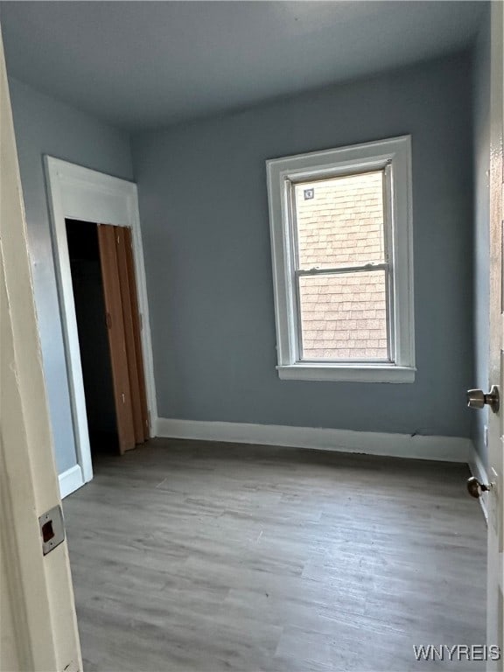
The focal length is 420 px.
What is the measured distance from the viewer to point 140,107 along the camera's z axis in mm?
3160

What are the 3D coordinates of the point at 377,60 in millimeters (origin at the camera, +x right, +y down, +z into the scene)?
(803, -1761, 2699)

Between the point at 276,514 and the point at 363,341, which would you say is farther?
the point at 363,341

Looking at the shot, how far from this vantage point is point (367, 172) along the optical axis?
10.1ft

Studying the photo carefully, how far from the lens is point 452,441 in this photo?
302cm

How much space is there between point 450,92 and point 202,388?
2.87 metres

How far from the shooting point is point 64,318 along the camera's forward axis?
2984 mm

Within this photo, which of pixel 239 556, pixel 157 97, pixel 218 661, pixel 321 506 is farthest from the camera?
pixel 157 97

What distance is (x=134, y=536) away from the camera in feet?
7.74

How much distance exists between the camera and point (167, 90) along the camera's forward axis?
2.92 m

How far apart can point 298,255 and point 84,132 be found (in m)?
1.88

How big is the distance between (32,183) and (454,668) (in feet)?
10.9

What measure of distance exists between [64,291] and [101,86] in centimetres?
140

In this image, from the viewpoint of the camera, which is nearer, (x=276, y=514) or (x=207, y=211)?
(x=276, y=514)

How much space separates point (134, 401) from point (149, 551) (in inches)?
67.3

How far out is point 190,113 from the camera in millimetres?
3312

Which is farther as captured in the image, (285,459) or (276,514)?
(285,459)

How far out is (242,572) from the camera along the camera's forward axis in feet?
6.55

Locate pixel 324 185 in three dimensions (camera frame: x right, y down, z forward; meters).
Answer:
(0.55, -1.14, 3.19)

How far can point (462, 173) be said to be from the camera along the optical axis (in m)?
2.79

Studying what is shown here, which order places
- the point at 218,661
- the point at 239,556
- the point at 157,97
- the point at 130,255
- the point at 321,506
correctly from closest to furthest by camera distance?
the point at 218,661 → the point at 239,556 → the point at 321,506 → the point at 157,97 → the point at 130,255

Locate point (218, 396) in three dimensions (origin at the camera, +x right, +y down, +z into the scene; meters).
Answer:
(-0.30, 0.53, 3.70)

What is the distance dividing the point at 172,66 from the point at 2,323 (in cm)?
266
